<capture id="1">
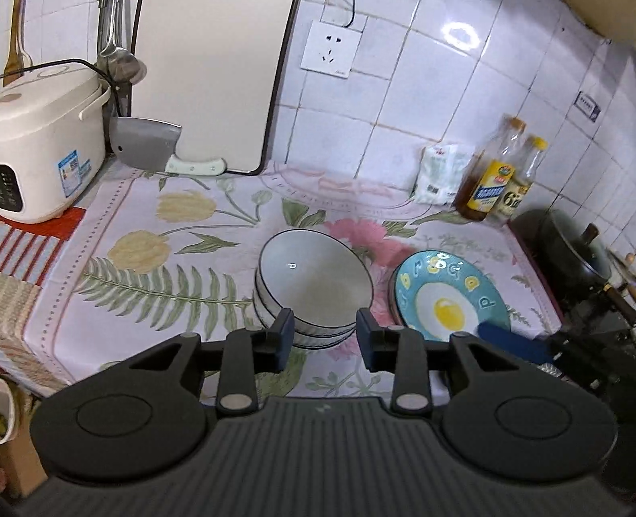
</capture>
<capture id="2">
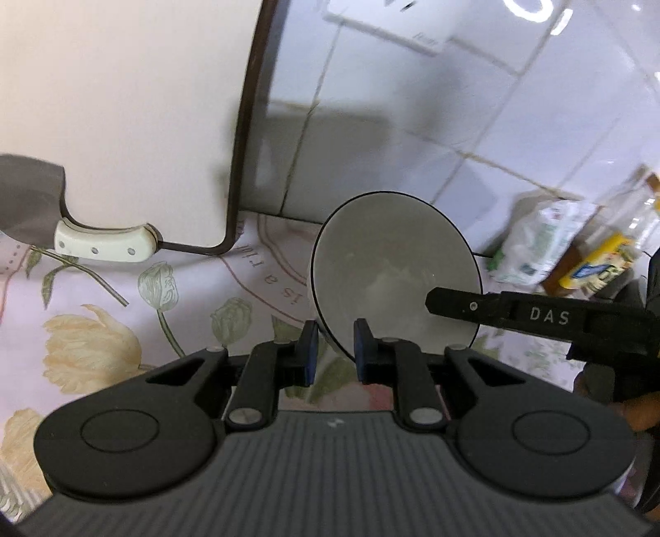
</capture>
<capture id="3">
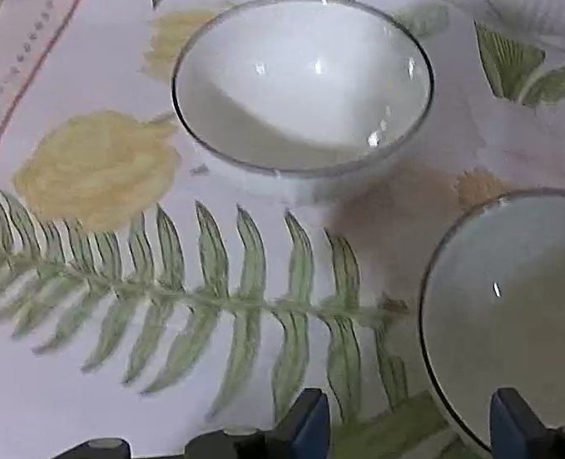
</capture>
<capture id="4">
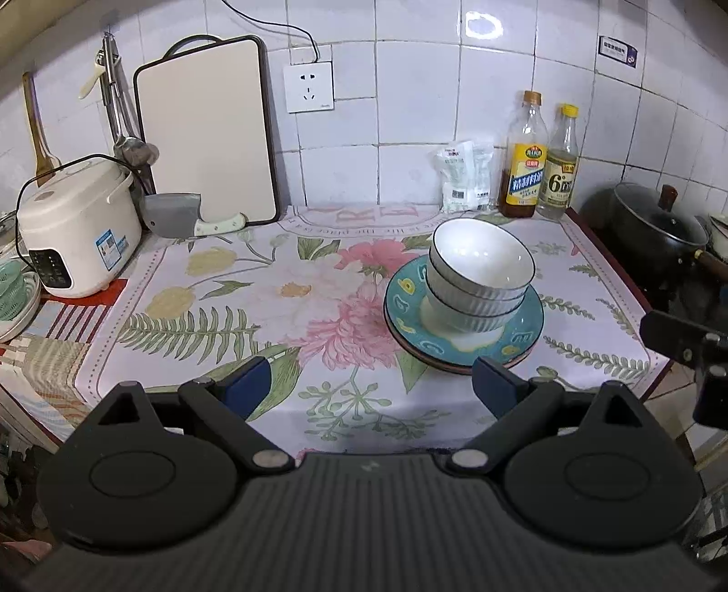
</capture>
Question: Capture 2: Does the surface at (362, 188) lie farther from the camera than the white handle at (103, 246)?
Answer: Yes

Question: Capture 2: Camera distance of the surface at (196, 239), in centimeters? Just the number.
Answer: 25.0

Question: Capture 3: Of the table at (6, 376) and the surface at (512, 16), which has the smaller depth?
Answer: table at (6, 376)

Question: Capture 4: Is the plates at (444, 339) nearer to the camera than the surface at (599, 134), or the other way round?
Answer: plates at (444, 339)

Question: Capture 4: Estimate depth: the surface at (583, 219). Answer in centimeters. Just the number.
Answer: 72.0

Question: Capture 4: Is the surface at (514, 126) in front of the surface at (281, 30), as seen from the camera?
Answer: No

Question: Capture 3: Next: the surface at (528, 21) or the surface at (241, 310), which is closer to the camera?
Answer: surface at (241, 310)

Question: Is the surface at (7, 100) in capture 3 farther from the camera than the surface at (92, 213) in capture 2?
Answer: Yes

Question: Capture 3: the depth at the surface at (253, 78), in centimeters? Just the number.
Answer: 31.8

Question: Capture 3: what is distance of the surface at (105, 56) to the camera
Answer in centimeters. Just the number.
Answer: 37.4

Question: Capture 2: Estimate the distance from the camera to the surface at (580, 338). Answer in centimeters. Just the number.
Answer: 9.7

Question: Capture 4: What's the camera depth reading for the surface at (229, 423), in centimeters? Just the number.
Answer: 7.2

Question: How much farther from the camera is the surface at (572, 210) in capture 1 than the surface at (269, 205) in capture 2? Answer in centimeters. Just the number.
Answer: 38.4

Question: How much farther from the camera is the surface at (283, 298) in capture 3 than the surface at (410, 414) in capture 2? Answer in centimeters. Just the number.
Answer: 22.4

